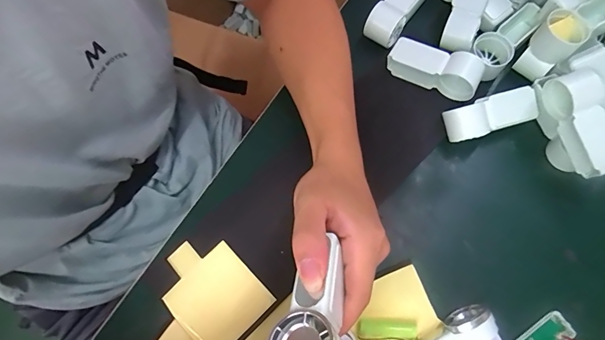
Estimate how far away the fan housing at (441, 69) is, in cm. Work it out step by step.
Edges: (391, 48), (478, 84)
True span ≈ 9.8 cm
Apparent span = √((478 - 391)² + (84 - 48)²) = 94 px
Focal length ≈ 370 px
Depth = focal length × true span / apparent span = 370 × 9.8 / 94 = 38.6 cm
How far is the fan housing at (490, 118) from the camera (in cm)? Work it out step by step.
Edges: (445, 129), (535, 99)
True span ≈ 9.6 cm
Apparent span = √((535 - 445)² + (129 - 99)²) = 95 px
Depth = focal length × true span / apparent span = 370 × 9.6 / 95 = 37.4 cm
